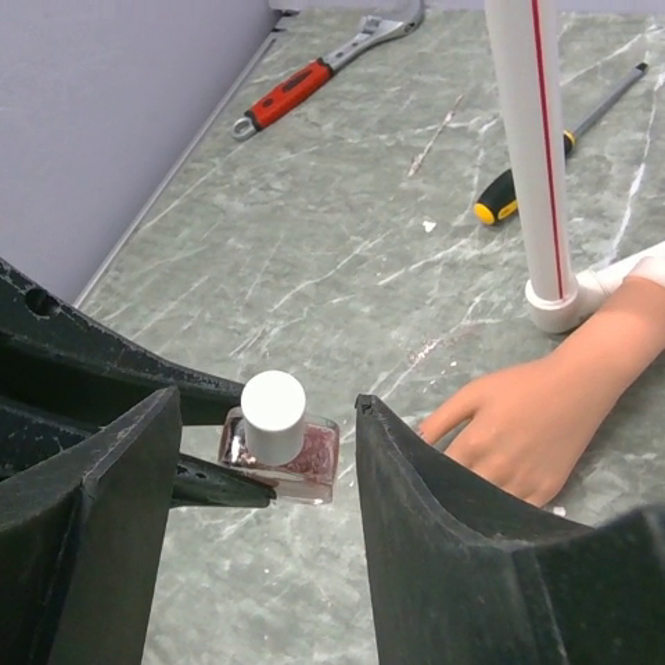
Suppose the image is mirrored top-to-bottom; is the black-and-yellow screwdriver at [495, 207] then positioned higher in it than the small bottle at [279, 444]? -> No
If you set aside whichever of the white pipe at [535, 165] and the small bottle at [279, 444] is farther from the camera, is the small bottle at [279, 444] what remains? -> Yes
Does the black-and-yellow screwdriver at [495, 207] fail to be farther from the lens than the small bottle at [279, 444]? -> No
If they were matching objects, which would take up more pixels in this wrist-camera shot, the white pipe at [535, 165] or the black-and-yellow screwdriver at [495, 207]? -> The white pipe
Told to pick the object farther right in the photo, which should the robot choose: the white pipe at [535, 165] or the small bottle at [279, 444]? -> The white pipe
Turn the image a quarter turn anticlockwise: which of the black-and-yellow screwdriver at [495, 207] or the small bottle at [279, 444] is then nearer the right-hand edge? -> The small bottle
